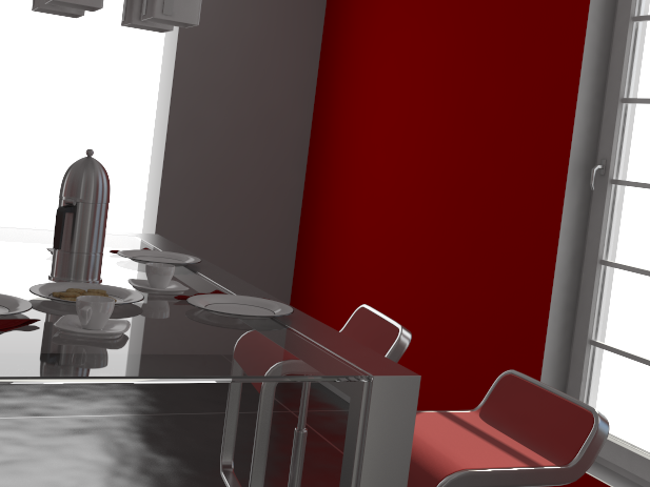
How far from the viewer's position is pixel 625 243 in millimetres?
3426

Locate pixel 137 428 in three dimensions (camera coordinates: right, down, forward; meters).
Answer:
(-0.83, 0.82, 4.26)

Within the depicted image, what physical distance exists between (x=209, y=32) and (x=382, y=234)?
164 centimetres

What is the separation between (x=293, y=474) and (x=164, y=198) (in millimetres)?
2885

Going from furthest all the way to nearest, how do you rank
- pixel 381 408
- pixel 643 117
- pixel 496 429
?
pixel 643 117 > pixel 496 429 > pixel 381 408

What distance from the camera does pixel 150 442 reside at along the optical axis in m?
4.10

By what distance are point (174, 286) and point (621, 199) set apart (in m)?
2.02

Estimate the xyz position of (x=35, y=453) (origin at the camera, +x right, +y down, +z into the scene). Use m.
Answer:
(-1.14, 0.83, 3.82)

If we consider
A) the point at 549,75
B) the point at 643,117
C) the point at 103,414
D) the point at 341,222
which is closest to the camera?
the point at 643,117

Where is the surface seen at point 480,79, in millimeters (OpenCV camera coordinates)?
(698, -736, 4123)

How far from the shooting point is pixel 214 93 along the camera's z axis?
18.1 feet

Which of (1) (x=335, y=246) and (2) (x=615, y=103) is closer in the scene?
(2) (x=615, y=103)

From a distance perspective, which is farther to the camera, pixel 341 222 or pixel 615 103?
pixel 341 222

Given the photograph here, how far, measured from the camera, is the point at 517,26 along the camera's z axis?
3.90 meters

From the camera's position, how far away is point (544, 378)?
3.64 metres

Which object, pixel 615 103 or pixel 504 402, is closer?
pixel 504 402

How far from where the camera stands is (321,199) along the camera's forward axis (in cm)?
558

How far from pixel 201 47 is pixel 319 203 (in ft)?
3.77

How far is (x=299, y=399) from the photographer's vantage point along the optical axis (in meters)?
5.02

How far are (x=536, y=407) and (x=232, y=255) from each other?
12.0ft

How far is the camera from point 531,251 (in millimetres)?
3731

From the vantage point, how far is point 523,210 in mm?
3795

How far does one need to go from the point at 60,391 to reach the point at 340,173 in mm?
1908
